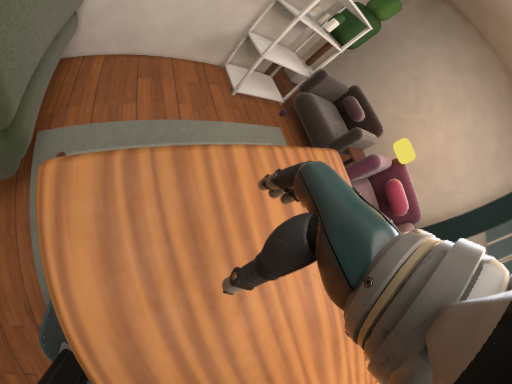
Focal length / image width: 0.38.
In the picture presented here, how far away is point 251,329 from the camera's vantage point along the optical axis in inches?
10.64

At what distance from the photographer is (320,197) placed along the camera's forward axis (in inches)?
3.96

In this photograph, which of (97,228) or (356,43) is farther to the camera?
(356,43)

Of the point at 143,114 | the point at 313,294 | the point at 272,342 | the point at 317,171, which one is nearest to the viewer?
the point at 317,171

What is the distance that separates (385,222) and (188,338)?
29.0cm

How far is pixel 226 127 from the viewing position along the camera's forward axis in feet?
4.863

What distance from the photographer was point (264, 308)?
29.9 centimetres

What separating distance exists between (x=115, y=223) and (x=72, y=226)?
6.8 cm

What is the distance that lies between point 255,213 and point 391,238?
0.299 metres

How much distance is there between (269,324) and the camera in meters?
0.291

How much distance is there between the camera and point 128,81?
1.103 metres

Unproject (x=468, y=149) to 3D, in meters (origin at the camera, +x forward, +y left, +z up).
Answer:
(1.404, -2.866, 0.573)

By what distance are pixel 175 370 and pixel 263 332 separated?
0.544 feet

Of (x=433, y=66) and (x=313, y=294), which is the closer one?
(x=313, y=294)

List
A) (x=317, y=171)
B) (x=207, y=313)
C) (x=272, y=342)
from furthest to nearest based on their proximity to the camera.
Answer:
1. (x=272, y=342)
2. (x=207, y=313)
3. (x=317, y=171)

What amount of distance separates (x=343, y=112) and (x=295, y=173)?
2.269 metres

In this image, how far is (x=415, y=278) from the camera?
0.134ft

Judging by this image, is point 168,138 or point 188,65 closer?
point 168,138

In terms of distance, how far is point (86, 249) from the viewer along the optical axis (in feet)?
0.586

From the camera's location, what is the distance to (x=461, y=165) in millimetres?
1532

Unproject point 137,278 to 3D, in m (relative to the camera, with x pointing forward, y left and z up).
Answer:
(0.209, 0.160, -0.117)

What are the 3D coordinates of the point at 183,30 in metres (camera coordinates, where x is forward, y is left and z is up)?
(1.175, 0.629, 1.401)

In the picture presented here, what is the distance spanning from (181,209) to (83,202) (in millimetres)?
155
